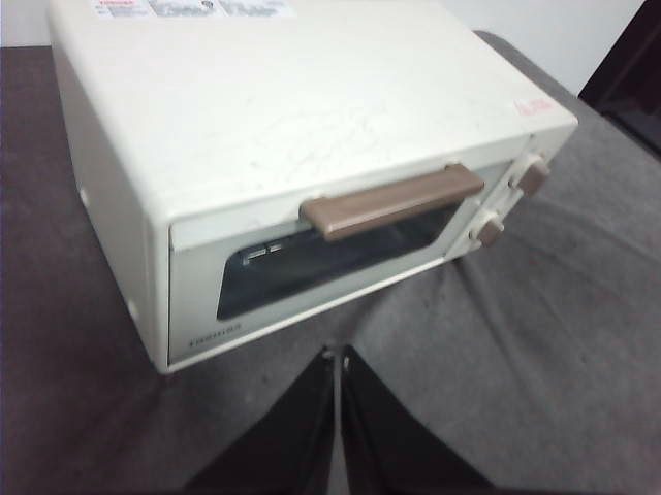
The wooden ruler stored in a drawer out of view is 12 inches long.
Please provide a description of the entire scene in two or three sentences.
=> A white toaster oven with a brown handle and brown knobs rests on a surface covered with dark grey fabric. Its front has a dark window, and several labels are affixed to its top. The dark fingers of a gripper are visible at the bottom edge of the photo.
The point at column 350, row 150 vs the point at column 512, row 447, which is nearer the lens?
=> The point at column 350, row 150 sits closer.
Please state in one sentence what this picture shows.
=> The picture shows a white countertop oven on dark fabric, viewed from above with a gripper in the foreground.
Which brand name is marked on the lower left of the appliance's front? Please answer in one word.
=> Toshiba
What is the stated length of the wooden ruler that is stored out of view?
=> 12 inches
